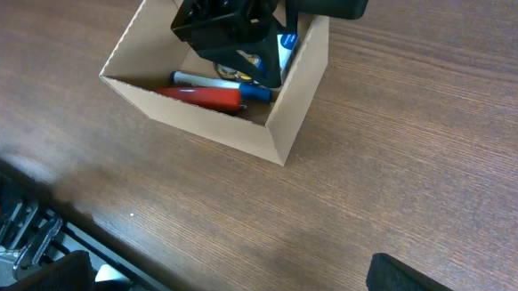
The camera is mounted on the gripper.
Advance the TCP 50 cm along its approach direction: would it remain short of the red marker seen at (221, 99)? Return a boolean.
False
Advance the TCP 52 cm along its approach direction: would it remain short of the box seen at (149, 54)? Return a boolean.
False
Should the jaws be shifted right to match up with the box seen at (149, 54)? Return a boolean.
False
lateral delta fingertips to the red marker seen at (221, 99)
Left: 1.3 cm
which way in the cam pic up or down so the jaws face the box seen at (149, 54)
Up
